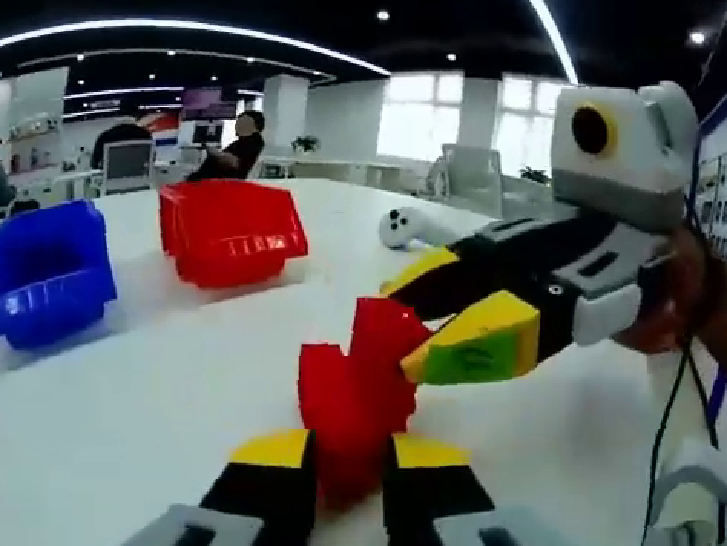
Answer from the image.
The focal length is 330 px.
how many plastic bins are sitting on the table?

There are two plastic bins on the table.

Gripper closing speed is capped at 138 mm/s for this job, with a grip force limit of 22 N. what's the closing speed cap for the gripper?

The gripper closing speed is capped at 138 mm/s.

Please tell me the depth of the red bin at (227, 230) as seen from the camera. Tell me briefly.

Maybe 26.0 cm.

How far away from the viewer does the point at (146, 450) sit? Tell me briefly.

It's roughly 10.4 cm from the lens.

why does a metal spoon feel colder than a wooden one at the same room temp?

Metal conducts heat away from your hand faster than wood does.

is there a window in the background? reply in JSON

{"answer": "yes"}

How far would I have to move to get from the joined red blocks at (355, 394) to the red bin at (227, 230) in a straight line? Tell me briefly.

Roughly 20.3 cm in a straight line.

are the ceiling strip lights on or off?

Switched on

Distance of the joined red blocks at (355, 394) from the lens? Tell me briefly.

Roughly 11.2 cm from the viewpoint.

